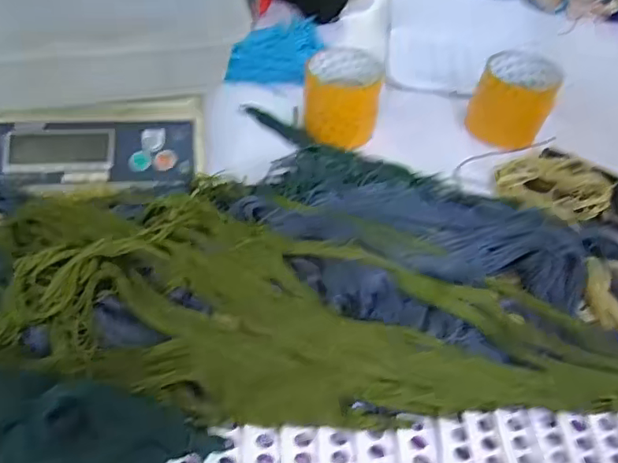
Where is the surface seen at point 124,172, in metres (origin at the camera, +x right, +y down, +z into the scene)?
(-0.172, -0.055, 0.538)

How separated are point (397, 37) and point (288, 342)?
0.564m

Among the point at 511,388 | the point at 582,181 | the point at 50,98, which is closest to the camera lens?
the point at 511,388

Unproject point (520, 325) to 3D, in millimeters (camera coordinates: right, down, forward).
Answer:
(162, 72, 443)

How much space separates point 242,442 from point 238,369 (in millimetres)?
50

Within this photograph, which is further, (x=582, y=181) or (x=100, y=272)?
(x=582, y=181)

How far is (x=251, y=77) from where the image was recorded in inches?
27.41

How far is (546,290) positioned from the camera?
0.449 meters

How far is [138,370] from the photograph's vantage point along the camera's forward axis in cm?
39.8

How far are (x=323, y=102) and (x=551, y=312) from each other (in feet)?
1.051

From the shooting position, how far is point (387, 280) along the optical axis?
0.427 meters

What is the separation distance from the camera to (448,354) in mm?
422

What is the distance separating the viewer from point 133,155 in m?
0.544

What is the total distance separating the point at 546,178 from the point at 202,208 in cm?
36.1

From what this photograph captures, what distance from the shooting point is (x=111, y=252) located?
39.5 cm

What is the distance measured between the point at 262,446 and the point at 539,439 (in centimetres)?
19.8

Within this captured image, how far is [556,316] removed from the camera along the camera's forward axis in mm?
449

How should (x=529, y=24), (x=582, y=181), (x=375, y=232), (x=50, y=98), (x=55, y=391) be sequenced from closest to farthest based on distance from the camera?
(x=55, y=391), (x=375, y=232), (x=50, y=98), (x=582, y=181), (x=529, y=24)

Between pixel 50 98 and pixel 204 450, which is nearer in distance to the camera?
pixel 204 450

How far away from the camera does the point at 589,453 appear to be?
0.414 m

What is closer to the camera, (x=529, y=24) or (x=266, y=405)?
(x=266, y=405)

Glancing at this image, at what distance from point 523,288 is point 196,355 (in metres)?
0.252

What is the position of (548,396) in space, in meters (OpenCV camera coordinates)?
(0.179, 0.123, 0.432)
